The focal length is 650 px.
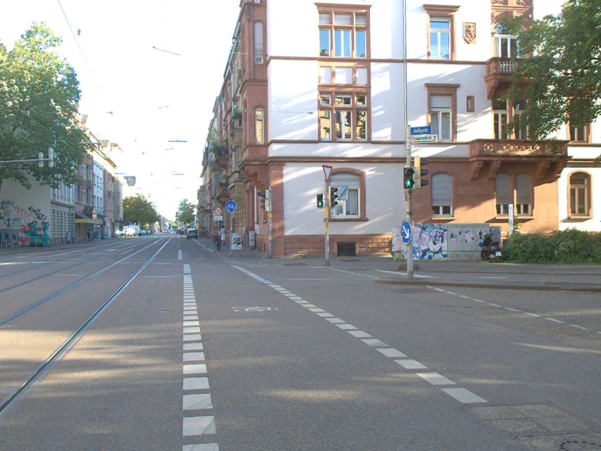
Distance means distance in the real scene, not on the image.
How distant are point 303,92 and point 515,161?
12.0 meters

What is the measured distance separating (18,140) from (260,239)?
2774 cm

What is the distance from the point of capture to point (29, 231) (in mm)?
64513

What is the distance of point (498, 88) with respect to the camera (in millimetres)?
35150

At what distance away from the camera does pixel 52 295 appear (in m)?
15.8

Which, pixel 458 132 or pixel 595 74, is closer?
pixel 595 74

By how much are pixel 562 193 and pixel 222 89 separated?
139 feet

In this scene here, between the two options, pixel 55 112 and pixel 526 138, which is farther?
pixel 55 112

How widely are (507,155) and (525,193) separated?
9.12 feet

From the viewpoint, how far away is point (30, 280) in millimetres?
20873

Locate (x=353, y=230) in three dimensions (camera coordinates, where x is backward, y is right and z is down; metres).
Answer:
(-33.66, 2.75, 0.26)

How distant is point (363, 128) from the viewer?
39502 mm

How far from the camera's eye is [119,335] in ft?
30.5

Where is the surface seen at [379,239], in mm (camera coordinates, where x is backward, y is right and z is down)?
(-33800, 4060, 703)

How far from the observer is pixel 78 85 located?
59977 millimetres

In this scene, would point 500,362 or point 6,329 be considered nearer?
point 500,362

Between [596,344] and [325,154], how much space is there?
25.3 m

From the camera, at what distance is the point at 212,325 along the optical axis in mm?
9956

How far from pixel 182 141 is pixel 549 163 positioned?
33120 mm

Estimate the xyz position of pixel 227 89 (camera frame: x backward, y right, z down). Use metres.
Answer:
(-66.04, -7.42, -13.08)

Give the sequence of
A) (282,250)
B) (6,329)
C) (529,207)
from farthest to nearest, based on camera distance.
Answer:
(529,207)
(282,250)
(6,329)

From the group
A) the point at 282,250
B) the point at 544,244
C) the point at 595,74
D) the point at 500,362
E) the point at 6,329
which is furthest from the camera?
the point at 282,250

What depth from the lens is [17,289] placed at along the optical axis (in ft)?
56.9
